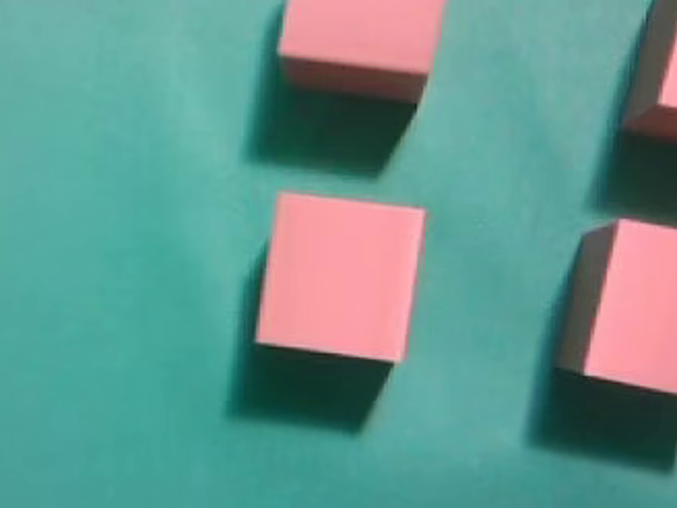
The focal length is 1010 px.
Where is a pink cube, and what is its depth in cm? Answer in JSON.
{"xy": [341, 265], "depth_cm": 20.3}
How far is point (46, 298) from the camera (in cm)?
24.0
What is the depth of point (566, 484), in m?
0.22
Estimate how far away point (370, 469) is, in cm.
23.0
